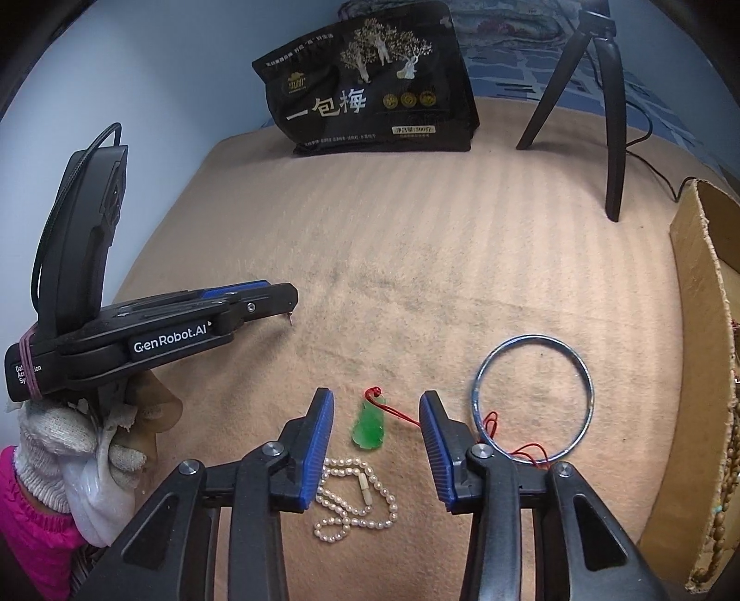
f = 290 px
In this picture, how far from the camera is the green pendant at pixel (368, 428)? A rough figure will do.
15 cm or so.
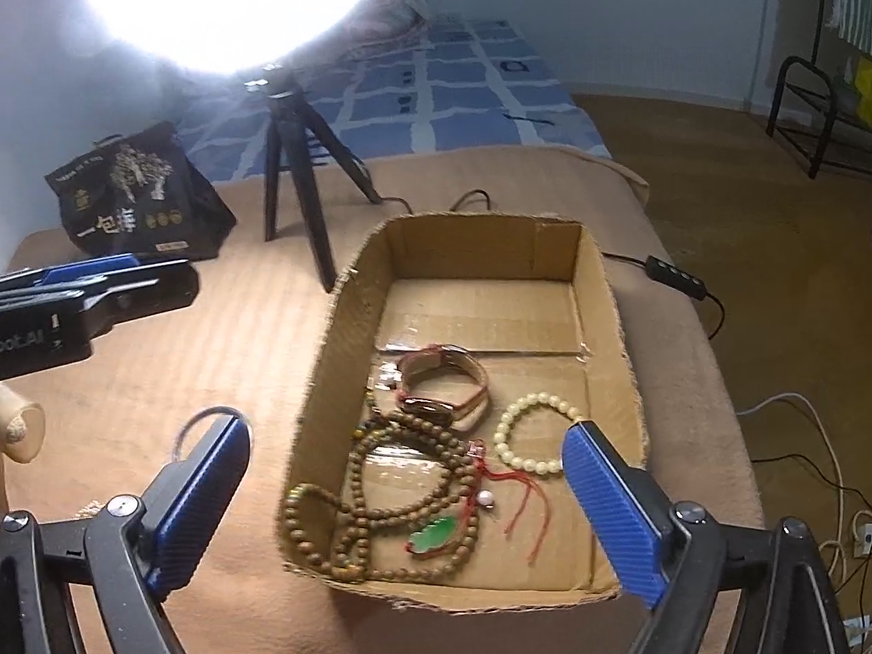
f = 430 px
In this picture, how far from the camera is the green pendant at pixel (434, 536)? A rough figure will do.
22 cm or so.
